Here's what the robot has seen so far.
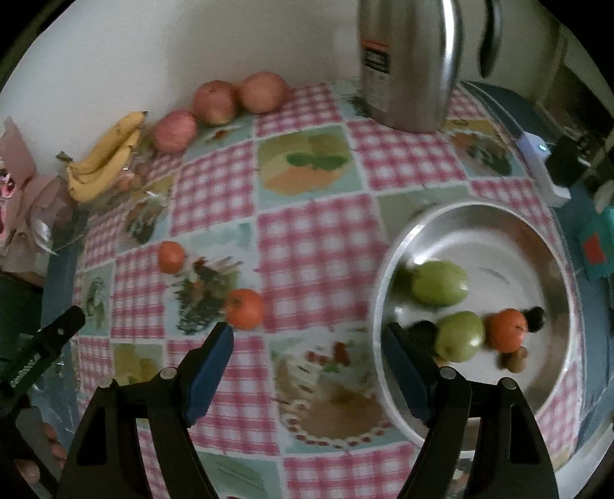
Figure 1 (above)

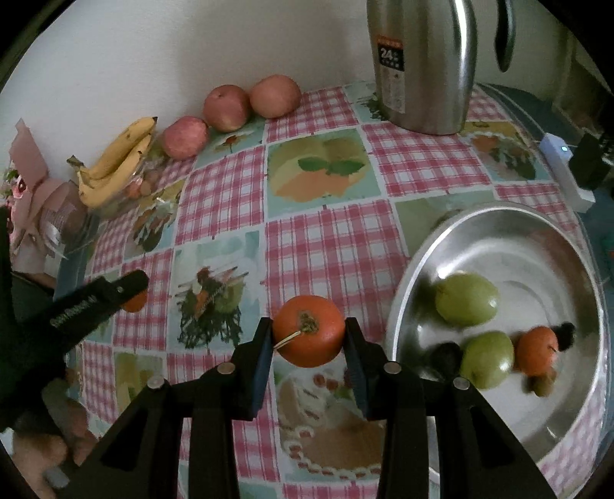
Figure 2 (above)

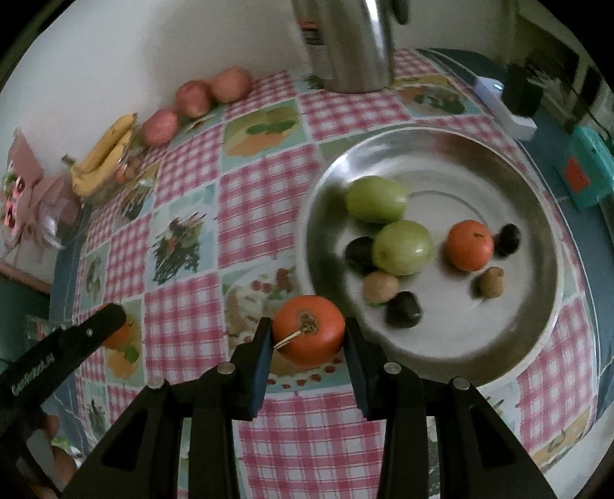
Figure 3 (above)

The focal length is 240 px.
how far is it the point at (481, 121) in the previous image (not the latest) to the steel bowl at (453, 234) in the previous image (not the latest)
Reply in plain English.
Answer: Straight-line distance, the point at (481, 121) in the previous image (not the latest) to the steel bowl at (453, 234) in the previous image (not the latest): 22.7 centimetres.
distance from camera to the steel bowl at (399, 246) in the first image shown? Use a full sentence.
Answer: From the lens, the steel bowl at (399, 246) in the first image shown is about 17.4 centimetres away.
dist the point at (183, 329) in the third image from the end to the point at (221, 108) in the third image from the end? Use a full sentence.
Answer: The distance separating the point at (183, 329) in the third image from the end and the point at (221, 108) in the third image from the end is roughly 31.0 centimetres.
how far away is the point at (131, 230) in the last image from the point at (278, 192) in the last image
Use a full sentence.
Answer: A string stretched from the point at (278, 192) in the last image to the point at (131, 230) in the last image would measure 25.0 centimetres.
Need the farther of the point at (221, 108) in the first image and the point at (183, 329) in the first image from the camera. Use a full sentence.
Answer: Seen from the camera, of the point at (221, 108) in the first image and the point at (183, 329) in the first image the further one is the point at (221, 108) in the first image.
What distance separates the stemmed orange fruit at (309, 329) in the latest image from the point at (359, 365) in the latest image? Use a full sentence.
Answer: The distance of the stemmed orange fruit at (309, 329) in the latest image from the point at (359, 365) in the latest image is about 2.8 centimetres.
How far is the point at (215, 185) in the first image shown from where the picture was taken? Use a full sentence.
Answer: Measured from the camera, the point at (215, 185) in the first image shown is 26.8 centimetres away.
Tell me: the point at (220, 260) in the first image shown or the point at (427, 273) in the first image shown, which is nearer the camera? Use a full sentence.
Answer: The nearer to the camera, of the point at (220, 260) in the first image shown and the point at (427, 273) in the first image shown, is the point at (427, 273) in the first image shown.
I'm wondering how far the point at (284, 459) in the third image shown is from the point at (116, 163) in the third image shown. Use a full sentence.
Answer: A string stretched from the point at (116, 163) in the third image shown to the point at (284, 459) in the third image shown would measure 50.9 centimetres.
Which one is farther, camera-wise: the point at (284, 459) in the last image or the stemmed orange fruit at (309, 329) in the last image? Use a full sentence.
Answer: Checking the point at (284, 459) in the last image against the stemmed orange fruit at (309, 329) in the last image, the farther from the camera turns out to be the point at (284, 459) in the last image.
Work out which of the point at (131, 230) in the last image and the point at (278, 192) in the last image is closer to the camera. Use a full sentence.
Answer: In the depth comparison of the point at (131, 230) in the last image and the point at (278, 192) in the last image, the closer one is the point at (278, 192) in the last image.
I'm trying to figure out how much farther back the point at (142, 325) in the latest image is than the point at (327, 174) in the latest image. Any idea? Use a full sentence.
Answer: Behind the point at (327, 174) in the latest image, at a greater camera distance, sits the point at (142, 325) in the latest image, by 4.4 centimetres.
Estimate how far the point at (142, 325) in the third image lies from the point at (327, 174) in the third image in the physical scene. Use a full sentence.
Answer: In the real scene, the point at (327, 174) in the third image and the point at (142, 325) in the third image are separated by 26.7 centimetres, point to point.
